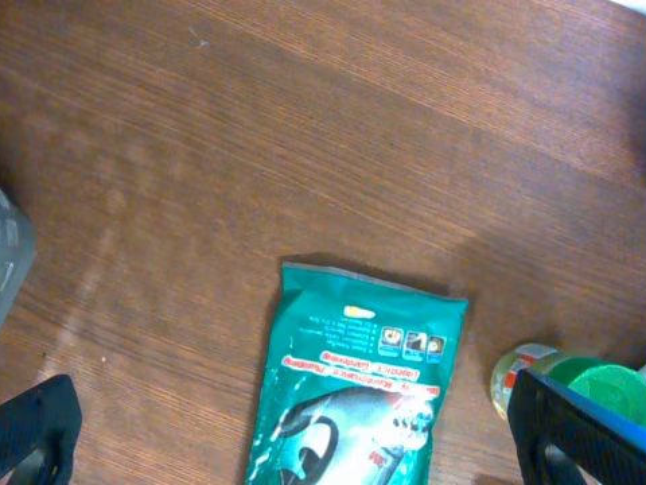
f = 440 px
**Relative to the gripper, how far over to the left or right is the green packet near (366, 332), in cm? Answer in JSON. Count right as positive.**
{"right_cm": 5.0}

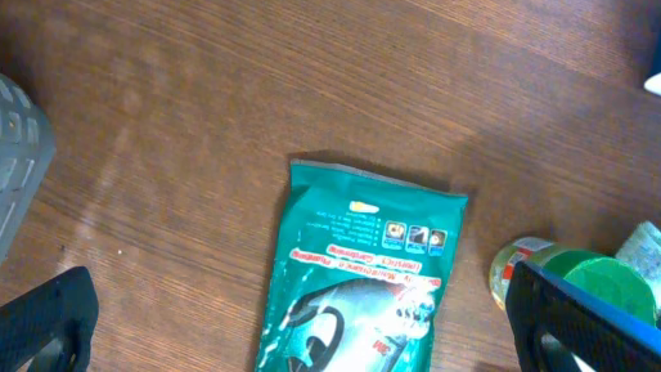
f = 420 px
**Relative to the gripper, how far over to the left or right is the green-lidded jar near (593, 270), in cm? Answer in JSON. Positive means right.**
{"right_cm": 17.9}

